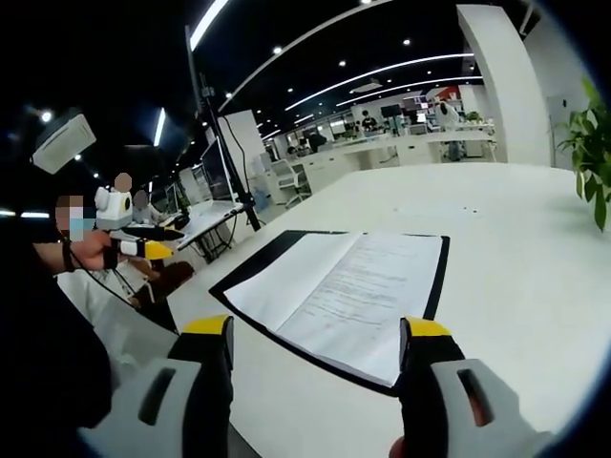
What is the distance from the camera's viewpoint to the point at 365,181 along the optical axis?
925 millimetres

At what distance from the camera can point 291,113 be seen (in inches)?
198.86

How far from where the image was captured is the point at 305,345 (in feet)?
0.780

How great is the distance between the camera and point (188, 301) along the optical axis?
442mm

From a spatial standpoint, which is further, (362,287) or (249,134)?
(249,134)

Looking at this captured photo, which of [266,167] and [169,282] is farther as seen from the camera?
[266,167]

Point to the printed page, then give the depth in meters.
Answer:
[368,287], 0.304 meters

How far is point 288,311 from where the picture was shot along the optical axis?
310 millimetres

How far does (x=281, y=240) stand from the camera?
23.72 inches

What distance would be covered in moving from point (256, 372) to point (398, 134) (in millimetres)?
6168

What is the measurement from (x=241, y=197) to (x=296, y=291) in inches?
21.67

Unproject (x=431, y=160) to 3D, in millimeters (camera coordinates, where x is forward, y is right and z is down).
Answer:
(2036, 1437, -883)

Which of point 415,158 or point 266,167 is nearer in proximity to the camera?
point 415,158

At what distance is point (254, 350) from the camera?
26.2 centimetres

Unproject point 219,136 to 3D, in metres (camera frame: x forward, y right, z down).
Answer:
(0.539, -0.300, -0.307)

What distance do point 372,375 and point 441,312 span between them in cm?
12.6

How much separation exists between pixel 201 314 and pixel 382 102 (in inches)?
267.32

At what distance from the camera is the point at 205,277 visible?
54.6cm
